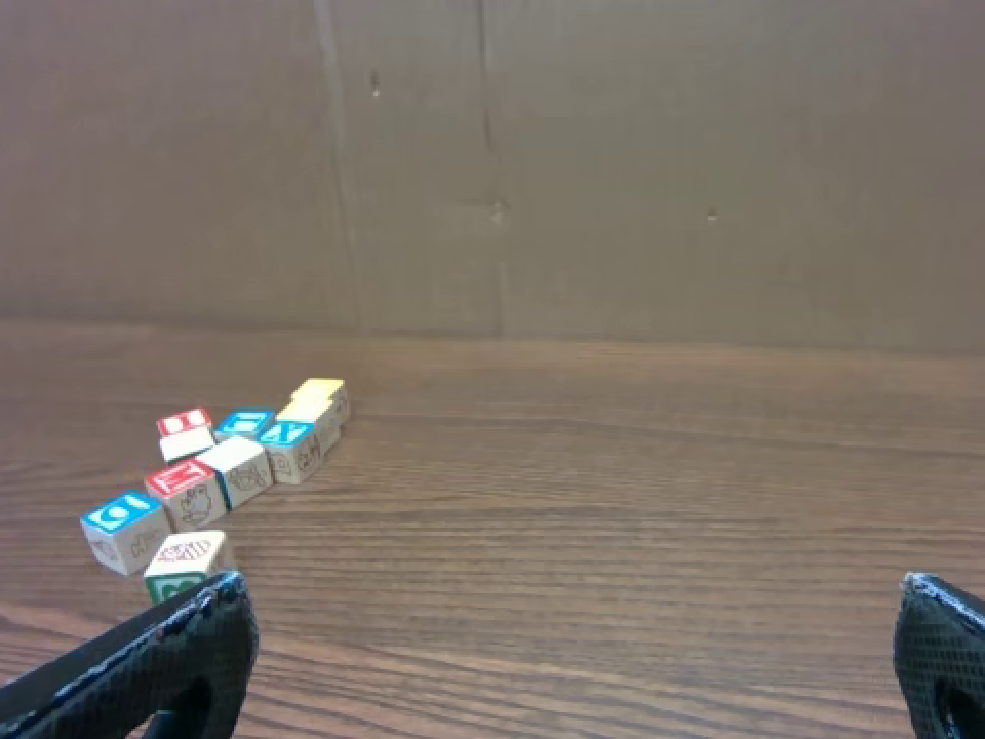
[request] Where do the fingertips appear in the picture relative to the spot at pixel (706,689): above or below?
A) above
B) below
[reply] A) above
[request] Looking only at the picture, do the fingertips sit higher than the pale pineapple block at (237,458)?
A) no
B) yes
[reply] A) no
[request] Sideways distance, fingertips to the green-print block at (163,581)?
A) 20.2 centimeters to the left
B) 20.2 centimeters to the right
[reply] A) 20.2 centimeters to the left
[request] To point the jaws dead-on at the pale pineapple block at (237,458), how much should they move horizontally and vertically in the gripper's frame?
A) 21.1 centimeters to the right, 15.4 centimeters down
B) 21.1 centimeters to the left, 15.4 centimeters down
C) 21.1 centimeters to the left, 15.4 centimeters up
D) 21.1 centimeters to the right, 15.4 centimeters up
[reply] B) 21.1 centimeters to the left, 15.4 centimeters down
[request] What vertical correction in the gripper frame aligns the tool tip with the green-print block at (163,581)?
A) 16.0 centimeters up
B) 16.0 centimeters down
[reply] B) 16.0 centimeters down
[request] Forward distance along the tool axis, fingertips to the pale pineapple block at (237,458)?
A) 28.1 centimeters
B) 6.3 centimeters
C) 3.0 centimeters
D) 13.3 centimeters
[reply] A) 28.1 centimeters
